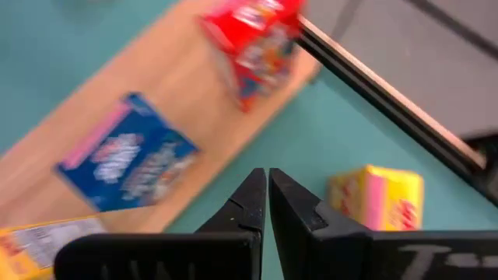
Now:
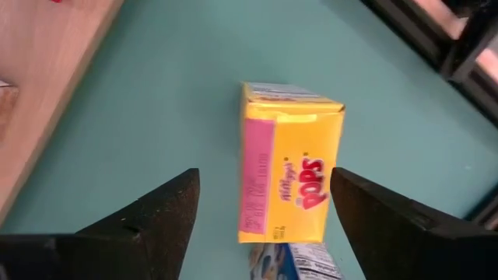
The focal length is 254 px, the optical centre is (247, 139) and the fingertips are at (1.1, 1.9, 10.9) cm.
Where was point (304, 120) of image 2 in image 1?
[400, 179]
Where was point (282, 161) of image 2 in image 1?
[389, 203]
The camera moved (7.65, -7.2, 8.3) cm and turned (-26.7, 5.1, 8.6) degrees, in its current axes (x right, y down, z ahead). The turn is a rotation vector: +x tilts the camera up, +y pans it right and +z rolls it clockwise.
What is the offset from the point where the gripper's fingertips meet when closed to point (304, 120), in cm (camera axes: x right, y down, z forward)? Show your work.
Match in image 1: (400, 179)
Lens distortion: small
With the camera's turn undone = (400, 179) rotated by (26.7, -5.1, -8.6) degrees = (373, 36)
Disparity in y = 36 - 120 = -84 px
Pixels from centre = 36 - 139 = -103 px
Depth = (focal length * move down - pixels from centre * move ahead) / disparity = (254 * (-7.2) - (-103) * 8.3) / (-84) = (-1828.8 - (-854.9)) / (-84) = -973.9 / (-84) = 11.6 cm
Right of the camera = (x - centre x) * depth / focal length = (304 - 247) * 11.6 / 254 = 2.6 cm
Down from the camera = (y - centre y) * depth / focal length = (120 - 139) * 11.6 / 254 = -0.9 cm
From the fingertips = (right, down, depth) - fingertips = (2.6, -0.9, 11.6) - (1.1, 1.9, 10.9) = (1.5, -2.8, 0.7) cm
Between the fingers? no
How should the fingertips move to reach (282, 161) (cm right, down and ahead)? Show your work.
Match in image 1: (389, 203)
Lens distortion: small
With the camera's turn undone = (389, 203) rotated by (26.7, -5.1, -8.6) degrees = (361, 63)
Disparity in y = 63 - 161 = -98 px
Pixels from centre = 63 - 139 = -76 px
Depth = (focal length * move down - pixels from centre * move ahead) / disparity = (254 * (-7.2) - (-76) * 8.3) / (-98) = (-1828.8 - (-630.8)) / (-98) = -1198 / (-98) = 12.2 cm
Right of the camera = (x - centre x) * depth / focal length = (282 - 247) * 12.2 / 254 = 1.7 cm
Down from the camera = (y - centre y) * depth / focal length = (161 - 139) * 12.2 / 254 = 1.1 cm
From the fingertips = (right, down, depth) - fingertips = (1.7, 1.1, 12.2) - (1.1, 1.9, 10.9) = (0.6, -0.8, 1.3) cm
Between the fingers? maybe
